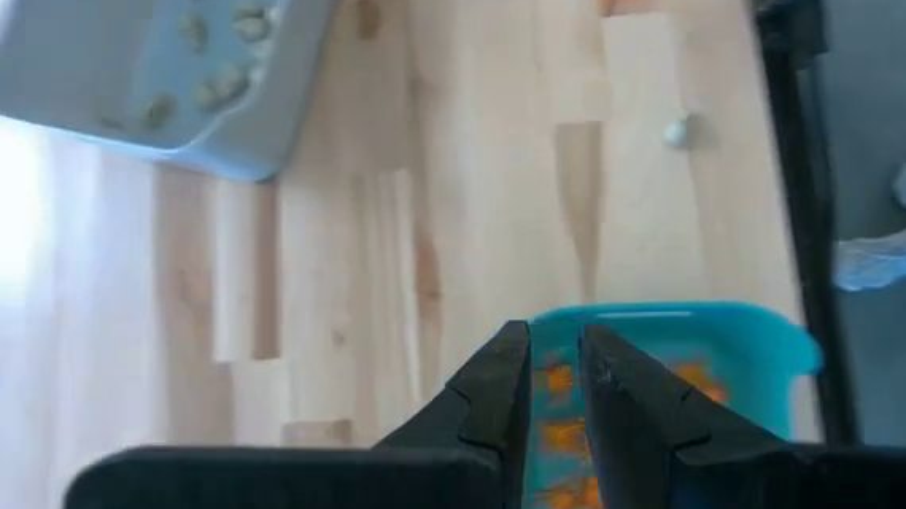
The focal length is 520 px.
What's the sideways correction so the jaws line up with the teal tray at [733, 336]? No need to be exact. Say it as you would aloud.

right: ten centimetres

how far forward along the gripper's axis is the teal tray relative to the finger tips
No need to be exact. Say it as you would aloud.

fourteen centimetres

